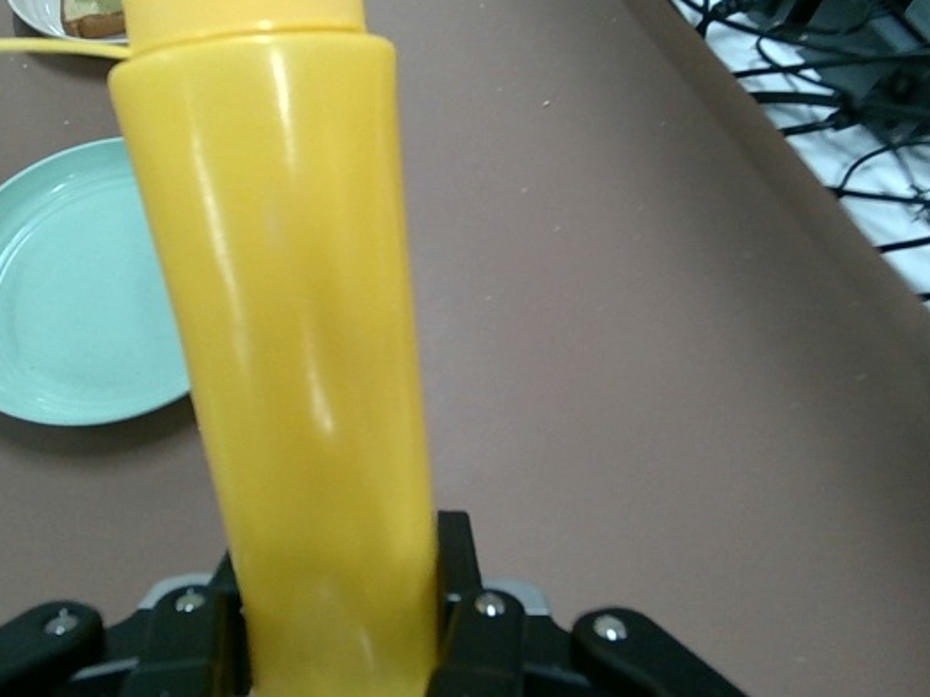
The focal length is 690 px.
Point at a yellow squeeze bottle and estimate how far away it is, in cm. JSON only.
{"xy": [254, 86], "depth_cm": 8.3}
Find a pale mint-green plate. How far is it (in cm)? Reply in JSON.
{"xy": [50, 307], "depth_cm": 40.8}
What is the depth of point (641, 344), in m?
0.407
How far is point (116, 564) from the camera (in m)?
0.341
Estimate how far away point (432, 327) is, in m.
0.411
